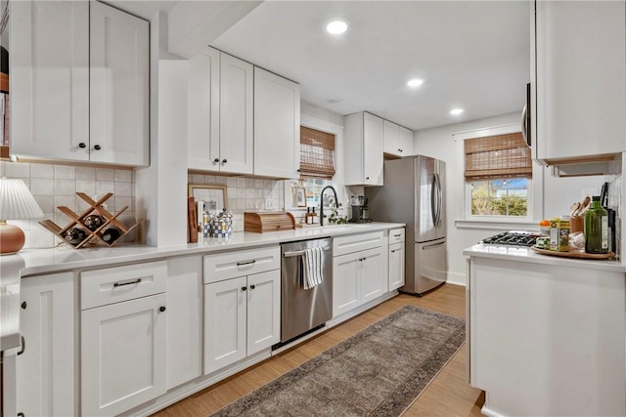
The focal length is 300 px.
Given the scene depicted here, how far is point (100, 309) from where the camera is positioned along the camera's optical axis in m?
1.52

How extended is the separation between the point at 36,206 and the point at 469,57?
10.3 feet

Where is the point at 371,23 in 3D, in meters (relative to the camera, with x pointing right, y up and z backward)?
(0.39, 1.25, -2.04)

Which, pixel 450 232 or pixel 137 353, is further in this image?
pixel 450 232

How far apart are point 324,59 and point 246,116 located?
81 centimetres

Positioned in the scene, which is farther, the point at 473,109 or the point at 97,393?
the point at 473,109

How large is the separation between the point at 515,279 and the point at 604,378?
1.73ft

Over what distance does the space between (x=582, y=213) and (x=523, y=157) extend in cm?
259

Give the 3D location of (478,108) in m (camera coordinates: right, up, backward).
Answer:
(2.10, 1.26, -3.83)

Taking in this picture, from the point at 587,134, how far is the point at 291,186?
8.44 feet

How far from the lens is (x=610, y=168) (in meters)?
1.79

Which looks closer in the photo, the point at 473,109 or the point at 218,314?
the point at 218,314

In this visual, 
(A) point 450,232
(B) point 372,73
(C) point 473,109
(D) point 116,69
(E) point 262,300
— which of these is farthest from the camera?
(A) point 450,232

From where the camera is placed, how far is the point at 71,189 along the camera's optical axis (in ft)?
6.40

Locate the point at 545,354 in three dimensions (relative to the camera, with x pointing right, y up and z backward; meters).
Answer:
(1.18, -0.74, -1.54)

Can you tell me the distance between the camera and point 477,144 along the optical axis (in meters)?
4.35

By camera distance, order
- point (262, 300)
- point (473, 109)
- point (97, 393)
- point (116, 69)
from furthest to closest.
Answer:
point (473, 109)
point (262, 300)
point (116, 69)
point (97, 393)

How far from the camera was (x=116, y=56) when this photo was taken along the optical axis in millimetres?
1853

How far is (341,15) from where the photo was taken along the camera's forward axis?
195 cm

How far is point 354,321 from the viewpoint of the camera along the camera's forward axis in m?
3.11

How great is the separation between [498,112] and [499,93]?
2.70 feet

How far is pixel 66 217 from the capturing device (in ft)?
6.30

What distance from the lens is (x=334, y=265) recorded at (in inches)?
113
